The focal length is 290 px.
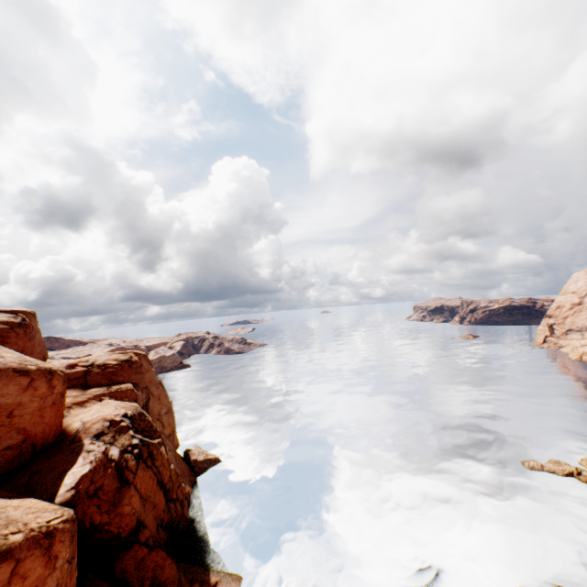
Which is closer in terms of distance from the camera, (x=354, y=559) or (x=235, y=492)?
(x=354, y=559)

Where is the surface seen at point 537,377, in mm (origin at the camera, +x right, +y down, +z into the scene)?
(64595, 22178, 77562)

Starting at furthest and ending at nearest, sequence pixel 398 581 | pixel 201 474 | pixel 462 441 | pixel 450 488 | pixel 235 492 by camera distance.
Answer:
pixel 462 441 → pixel 201 474 → pixel 235 492 → pixel 450 488 → pixel 398 581

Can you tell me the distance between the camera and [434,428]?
180 ft

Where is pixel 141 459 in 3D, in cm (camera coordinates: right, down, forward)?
(-1559, 1710, 3014)

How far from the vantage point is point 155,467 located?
3178 cm

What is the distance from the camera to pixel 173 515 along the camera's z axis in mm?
33406

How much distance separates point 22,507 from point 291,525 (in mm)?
26874

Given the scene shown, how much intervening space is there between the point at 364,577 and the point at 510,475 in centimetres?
2627

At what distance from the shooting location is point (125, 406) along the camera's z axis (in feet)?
115

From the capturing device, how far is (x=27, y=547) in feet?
57.8

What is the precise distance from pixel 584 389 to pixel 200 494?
84.1 metres

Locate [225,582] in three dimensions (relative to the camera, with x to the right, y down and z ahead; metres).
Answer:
(-6.43, 27.22, 27.61)

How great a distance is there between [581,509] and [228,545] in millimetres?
40152

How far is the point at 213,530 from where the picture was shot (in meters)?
35.0

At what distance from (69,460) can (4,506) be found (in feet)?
22.9

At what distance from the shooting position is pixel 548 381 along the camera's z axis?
74.3 m

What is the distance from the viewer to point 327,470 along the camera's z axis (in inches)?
1764

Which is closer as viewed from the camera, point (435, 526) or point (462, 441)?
point (435, 526)

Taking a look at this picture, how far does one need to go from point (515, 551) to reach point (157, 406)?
171 feet

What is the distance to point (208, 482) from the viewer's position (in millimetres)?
44375

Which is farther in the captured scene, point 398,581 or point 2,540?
point 398,581

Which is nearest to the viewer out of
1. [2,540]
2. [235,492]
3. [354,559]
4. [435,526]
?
[2,540]
